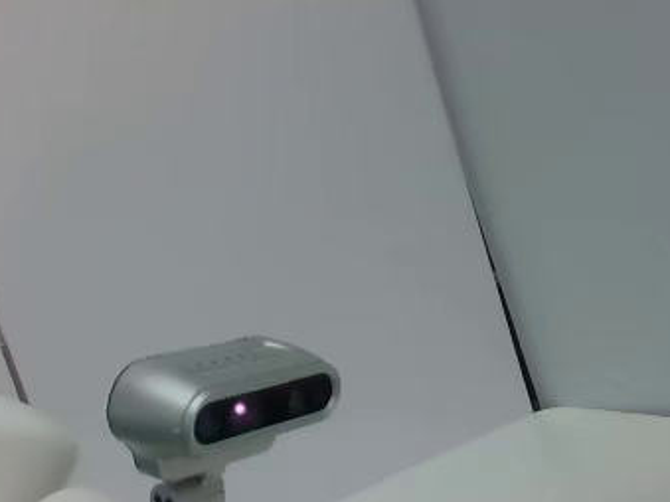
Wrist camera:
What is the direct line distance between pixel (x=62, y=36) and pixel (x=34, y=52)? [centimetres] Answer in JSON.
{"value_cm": 2.4}

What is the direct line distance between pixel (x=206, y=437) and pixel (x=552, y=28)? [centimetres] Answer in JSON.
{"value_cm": 52.6}

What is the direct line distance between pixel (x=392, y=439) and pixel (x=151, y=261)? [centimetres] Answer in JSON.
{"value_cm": 25.0}

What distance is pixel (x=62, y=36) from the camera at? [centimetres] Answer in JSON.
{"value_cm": 89.3}

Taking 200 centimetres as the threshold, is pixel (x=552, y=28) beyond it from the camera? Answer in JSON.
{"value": false}

